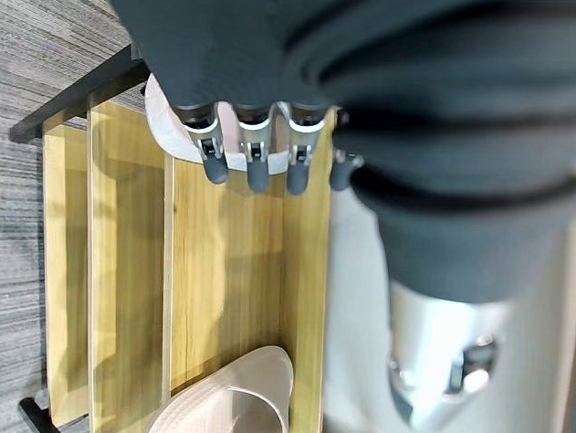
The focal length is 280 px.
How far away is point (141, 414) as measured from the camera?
41.5cm

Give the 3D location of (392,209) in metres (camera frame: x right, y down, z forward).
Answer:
(0.023, -0.001, 0.061)

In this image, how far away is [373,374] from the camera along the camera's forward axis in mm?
385

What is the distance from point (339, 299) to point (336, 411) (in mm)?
175

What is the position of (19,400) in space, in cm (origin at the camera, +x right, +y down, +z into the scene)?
(-49.0, 33.5, 49.5)

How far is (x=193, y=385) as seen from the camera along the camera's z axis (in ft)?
0.92

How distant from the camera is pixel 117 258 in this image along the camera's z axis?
15.33 inches

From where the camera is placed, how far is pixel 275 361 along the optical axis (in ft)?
1.19

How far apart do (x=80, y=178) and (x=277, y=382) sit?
0.46 meters

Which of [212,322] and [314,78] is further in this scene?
[212,322]

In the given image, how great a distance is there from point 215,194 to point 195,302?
120 mm

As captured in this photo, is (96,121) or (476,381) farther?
(96,121)

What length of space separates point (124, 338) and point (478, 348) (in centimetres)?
45.8

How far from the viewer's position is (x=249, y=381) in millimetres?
305

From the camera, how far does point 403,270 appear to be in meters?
0.07

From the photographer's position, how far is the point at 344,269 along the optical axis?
0.41 metres

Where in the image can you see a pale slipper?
(230, 407)

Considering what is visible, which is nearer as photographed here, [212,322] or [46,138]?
[212,322]
